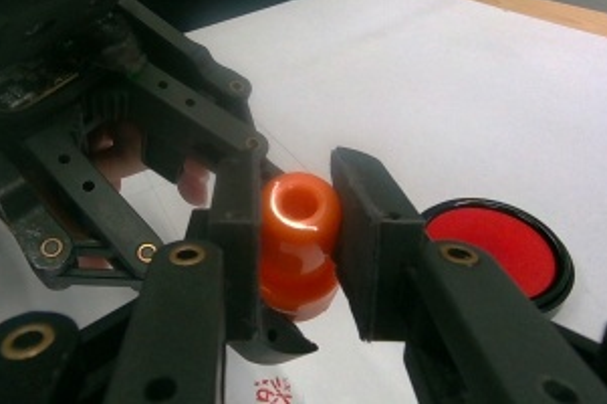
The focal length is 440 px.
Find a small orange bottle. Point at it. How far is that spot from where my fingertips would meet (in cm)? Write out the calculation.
Where the fingertips would meet: at (292, 186), depth ≈ 11.2 cm
Small orange bottle: at (301, 207), depth ≈ 9.0 cm
Forward = object depth - fingertip depth = 9.0 - 11.2 = -2.2 cm
Right of the fingertips ≈ 0.0 cm
Down from the fingertips ≈ 0.3 cm
Total distance = sqrt(forward^2 + right^2 + down^2) = sqrt((-2.2)^2 + 0.0^2 + 0.3^2) = 2.2 cm
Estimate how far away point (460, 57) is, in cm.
37.3
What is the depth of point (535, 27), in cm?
39.8
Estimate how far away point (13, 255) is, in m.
0.258
